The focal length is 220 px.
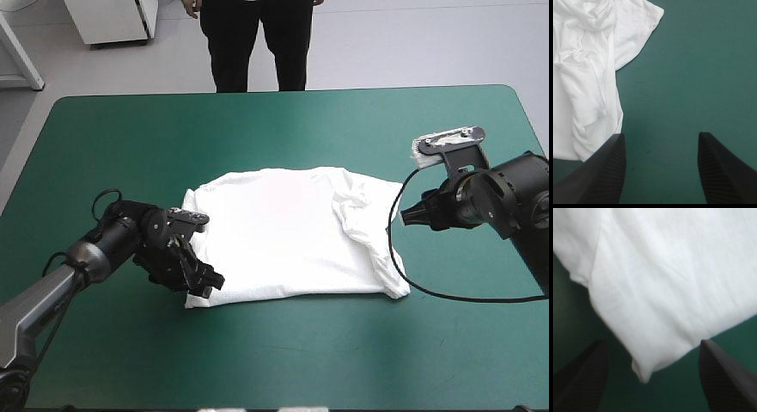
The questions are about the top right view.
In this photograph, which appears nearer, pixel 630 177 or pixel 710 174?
pixel 710 174

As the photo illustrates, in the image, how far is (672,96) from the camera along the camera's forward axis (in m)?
0.346

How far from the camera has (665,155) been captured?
338mm

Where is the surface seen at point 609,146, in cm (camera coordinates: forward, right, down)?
(10.3, -2.1, 2.0)

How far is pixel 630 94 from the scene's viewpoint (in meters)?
0.337

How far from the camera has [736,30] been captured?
371 millimetres

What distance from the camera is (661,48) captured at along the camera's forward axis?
350 millimetres

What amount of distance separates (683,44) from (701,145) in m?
0.271

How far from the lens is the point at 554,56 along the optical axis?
0.318 meters

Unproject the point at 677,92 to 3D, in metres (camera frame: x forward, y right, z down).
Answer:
(0.348, 0.035, -0.015)

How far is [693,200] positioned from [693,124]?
11.2 cm

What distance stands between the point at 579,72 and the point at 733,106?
0.246 meters

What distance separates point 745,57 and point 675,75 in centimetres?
12.6

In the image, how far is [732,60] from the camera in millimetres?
366

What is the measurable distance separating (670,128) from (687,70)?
0.318 ft

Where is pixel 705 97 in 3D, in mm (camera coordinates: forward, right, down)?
(354, 82, -8)

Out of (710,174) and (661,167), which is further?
(661,167)

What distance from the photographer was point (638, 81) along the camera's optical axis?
1.115 feet

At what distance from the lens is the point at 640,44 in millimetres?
342

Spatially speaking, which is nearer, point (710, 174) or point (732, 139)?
point (710, 174)

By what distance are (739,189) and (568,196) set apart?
0.168 feet
